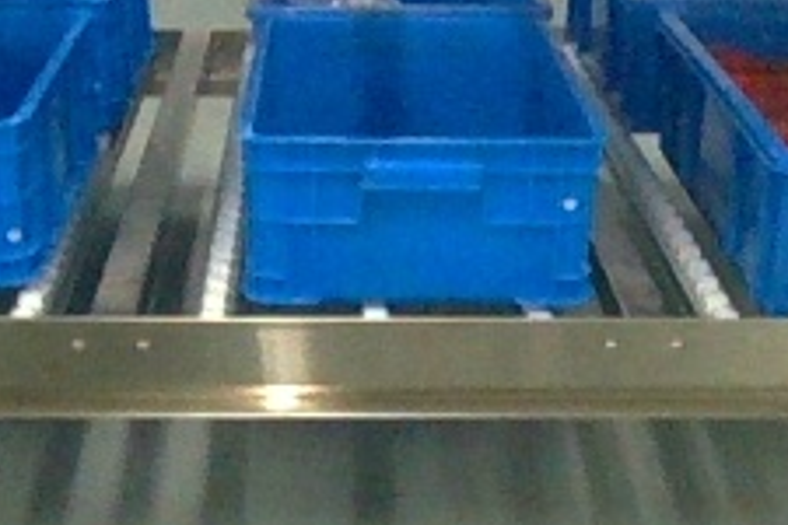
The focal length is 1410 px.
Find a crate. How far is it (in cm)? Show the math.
Location: (478, 215)
Endpoints: (243, 161), (600, 161)
Apparent size = 600 - 243 = 357 px
True size ≈ 30.4 cm
Distance = focal length * true size / apparent size = 1410 * 30.4 / 357 = 120.1 cm
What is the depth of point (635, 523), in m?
1.494
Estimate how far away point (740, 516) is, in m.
1.503
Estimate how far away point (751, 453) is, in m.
1.587
